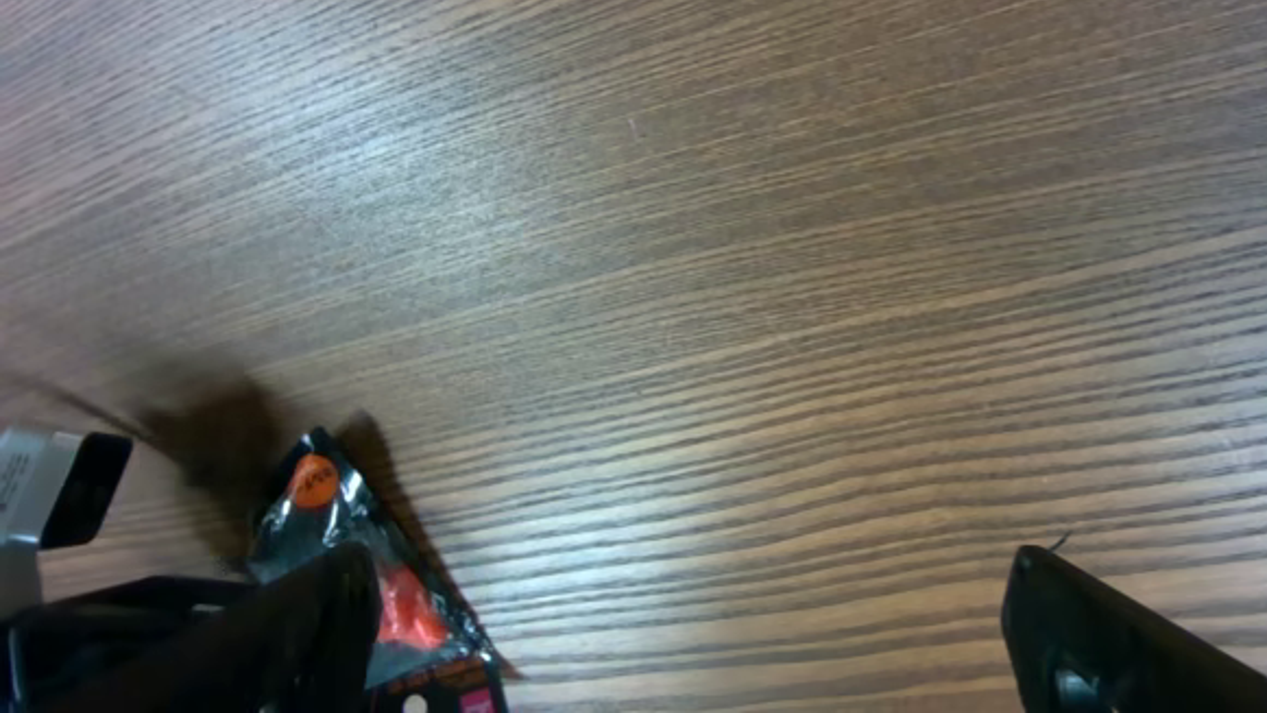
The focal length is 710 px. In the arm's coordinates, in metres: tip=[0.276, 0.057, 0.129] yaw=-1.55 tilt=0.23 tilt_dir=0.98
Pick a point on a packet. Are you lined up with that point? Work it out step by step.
Packet: at (328, 513)
Going straight down, the gripper lands at: (776, 299)
Error right in the picture ~ -0.172 m
Error up in the picture ~ -0.093 m
Picture right, in the arm's axes = (cos(yaw), sin(yaw)) = (cos(-1.55), sin(-1.55)) = (0.021, -1.000)
Picture up, in the arm's axes = (-sin(yaw), cos(yaw)) = (1.000, 0.021)
Move = error right * picture right + error up * picture up = -0.172 * (0.021, -1.000) + (-0.093) * (1.000, 0.021) = (-0.097, 0.170) m
Target = tip + move = (0.276, 0.057) + (-0.097, 0.170) = (0.179, 0.227) m
Length of the move = sqrt((-0.097)**2 + 0.170**2) = 0.196 m
Lined up (within 0.02 m)? 0.196 >= 0.02, so no
